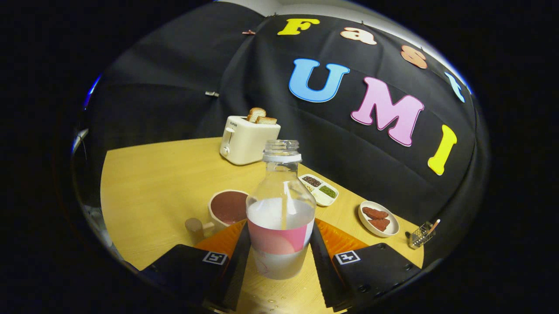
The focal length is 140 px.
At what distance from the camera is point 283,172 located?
10.8 cm

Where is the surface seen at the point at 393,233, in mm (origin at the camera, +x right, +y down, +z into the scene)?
(353, 260, 298)

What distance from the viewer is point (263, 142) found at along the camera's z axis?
0.51 m

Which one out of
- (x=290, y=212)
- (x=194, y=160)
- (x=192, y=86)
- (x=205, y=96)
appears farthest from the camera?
(x=205, y=96)

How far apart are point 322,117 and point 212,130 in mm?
849

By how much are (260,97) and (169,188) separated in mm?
752

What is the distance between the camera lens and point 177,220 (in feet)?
0.73

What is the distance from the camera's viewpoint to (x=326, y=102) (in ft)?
2.04

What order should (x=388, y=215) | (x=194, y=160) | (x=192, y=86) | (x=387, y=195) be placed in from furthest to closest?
(x=192, y=86)
(x=387, y=195)
(x=194, y=160)
(x=388, y=215)

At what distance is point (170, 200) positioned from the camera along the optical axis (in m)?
0.27

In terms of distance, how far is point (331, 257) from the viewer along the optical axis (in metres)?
0.07

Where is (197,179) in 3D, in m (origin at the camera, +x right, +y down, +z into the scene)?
(-0.262, 0.061, 0.380)

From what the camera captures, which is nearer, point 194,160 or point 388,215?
point 388,215

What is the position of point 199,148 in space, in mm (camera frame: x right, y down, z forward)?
(-403, -81, 604)

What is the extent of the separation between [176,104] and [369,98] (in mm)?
1157

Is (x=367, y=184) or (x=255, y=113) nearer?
(x=255, y=113)

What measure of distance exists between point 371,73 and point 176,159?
38.93 inches

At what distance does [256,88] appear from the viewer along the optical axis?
78.9 cm

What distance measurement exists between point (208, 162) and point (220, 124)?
63.0 cm

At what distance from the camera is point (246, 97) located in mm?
843

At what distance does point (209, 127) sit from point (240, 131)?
0.77m

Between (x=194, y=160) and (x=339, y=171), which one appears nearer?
(x=194, y=160)

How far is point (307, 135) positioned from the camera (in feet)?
2.33
